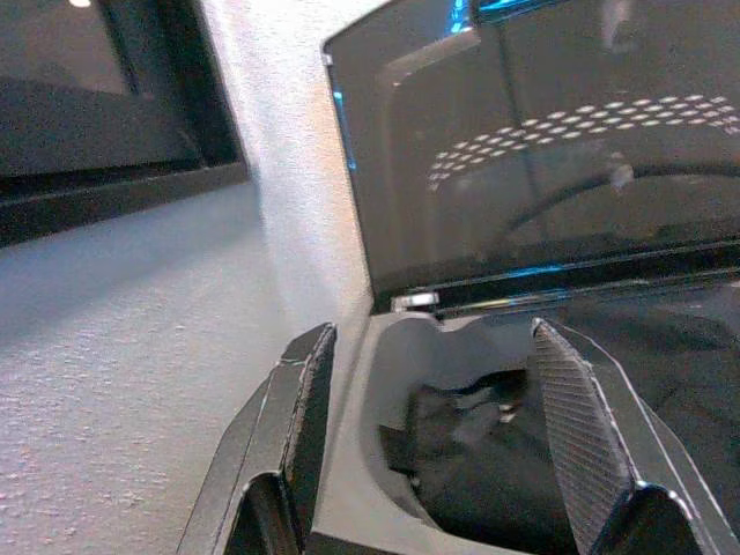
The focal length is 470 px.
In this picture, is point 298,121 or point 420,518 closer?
point 420,518

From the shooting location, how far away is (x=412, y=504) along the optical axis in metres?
0.289

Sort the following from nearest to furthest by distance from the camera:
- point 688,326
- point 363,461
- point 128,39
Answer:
1. point 363,461
2. point 688,326
3. point 128,39

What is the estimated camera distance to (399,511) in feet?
0.865

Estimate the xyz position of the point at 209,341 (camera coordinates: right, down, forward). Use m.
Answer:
(-0.178, 0.073, 0.510)

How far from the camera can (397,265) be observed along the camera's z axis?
514mm

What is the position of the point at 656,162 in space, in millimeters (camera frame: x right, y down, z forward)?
(273, -108, 446)

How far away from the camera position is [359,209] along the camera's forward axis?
0.501 metres

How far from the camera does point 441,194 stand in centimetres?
48.6

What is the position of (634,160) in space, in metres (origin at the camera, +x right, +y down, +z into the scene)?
(0.253, -0.111, 0.449)

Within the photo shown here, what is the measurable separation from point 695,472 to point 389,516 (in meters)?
0.226

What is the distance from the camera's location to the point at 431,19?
0.441 m

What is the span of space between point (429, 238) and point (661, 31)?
27.8cm

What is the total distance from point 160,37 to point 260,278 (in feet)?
1.073

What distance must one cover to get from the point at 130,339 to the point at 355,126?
29.2 centimetres

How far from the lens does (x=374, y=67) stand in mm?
465

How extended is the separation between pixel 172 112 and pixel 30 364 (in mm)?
363

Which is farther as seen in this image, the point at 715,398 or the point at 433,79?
the point at 433,79

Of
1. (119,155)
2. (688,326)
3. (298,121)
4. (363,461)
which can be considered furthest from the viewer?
(298,121)

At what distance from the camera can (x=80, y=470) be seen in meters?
0.323

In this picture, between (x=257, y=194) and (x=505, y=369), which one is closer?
(x=505, y=369)

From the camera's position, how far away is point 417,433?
38.0 cm

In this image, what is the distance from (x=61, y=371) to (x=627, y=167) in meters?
0.511
